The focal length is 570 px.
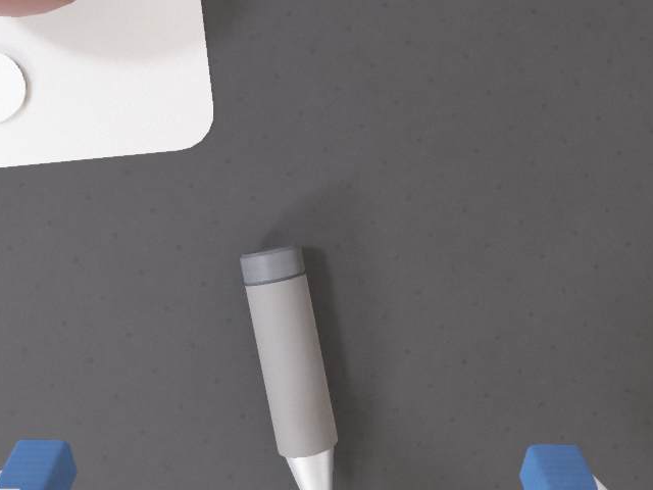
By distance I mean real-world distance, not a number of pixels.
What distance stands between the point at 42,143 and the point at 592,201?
173 mm

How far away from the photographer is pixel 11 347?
16.8 cm

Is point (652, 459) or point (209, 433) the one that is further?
point (652, 459)

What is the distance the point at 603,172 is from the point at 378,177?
0.076m

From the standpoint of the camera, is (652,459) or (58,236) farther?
(652,459)

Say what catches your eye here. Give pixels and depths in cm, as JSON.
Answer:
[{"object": "marker", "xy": [292, 362], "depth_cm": 16.1}]

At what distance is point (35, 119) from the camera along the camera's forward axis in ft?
0.546

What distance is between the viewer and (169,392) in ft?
0.572

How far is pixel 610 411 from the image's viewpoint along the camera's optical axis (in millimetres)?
194

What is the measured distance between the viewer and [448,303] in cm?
18.5

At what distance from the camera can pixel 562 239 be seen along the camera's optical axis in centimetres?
19.0

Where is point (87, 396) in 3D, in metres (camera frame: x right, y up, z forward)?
(-0.072, -0.046, 0.171)

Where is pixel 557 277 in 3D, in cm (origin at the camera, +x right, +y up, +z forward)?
(7.6, -1.1, 19.0)

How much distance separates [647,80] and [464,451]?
13.6 cm

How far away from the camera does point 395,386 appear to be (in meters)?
0.184

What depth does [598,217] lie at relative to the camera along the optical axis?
191 mm

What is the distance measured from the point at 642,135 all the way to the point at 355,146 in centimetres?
9.6
